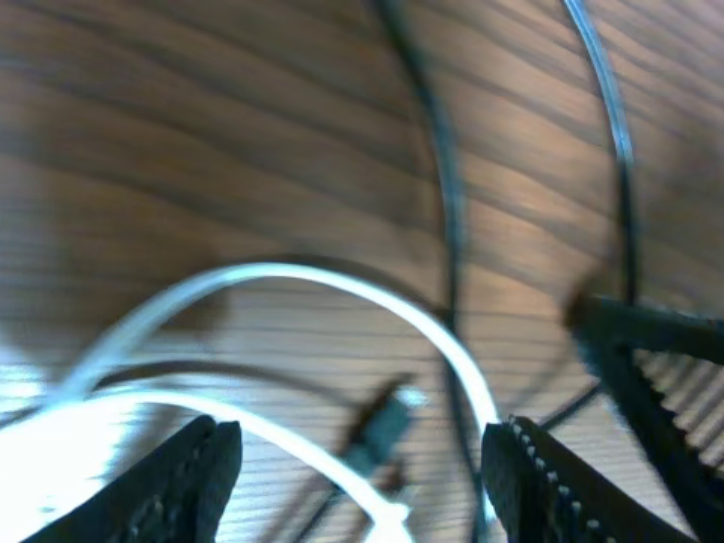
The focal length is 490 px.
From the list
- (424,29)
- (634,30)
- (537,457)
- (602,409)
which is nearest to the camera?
(537,457)

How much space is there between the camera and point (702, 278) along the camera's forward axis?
0.19 m

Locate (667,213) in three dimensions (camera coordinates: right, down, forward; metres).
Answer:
(0.110, -0.021, 0.175)

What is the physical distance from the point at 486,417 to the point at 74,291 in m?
0.12

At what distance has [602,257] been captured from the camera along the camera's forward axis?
0.17 m

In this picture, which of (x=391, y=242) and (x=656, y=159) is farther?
(x=656, y=159)

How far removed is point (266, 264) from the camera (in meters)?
0.12

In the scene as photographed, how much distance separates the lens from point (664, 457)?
0.443 feet

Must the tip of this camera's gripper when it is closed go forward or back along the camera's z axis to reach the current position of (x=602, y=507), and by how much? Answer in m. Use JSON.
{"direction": "back", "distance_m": 0.034}

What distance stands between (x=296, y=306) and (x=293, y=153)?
1.49 inches

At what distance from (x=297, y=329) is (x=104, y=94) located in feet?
0.22

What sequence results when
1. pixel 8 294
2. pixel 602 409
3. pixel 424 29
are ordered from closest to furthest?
pixel 8 294, pixel 424 29, pixel 602 409

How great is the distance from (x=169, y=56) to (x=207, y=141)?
18 millimetres

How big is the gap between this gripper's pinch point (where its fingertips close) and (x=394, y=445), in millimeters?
55

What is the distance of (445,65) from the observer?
12.5 cm

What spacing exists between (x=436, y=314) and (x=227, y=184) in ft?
0.23

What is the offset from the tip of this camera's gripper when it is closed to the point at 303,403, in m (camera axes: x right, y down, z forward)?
(-0.015, 0.002, 0.036)

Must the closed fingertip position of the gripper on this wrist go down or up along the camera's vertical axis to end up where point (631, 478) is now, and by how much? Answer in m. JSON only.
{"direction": "down", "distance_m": 0.054}

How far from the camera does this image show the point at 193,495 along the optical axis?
0.06 m

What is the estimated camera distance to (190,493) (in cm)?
6.5

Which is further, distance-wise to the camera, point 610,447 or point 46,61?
point 610,447

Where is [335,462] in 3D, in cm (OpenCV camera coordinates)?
(-0.8, 5.5, 14.0)

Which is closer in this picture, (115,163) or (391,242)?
(115,163)

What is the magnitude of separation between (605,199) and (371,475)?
0.12 meters

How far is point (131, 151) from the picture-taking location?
0.10 m

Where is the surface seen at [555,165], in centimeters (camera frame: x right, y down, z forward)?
(5.9, -3.2, 14.8)

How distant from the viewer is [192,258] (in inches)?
4.36
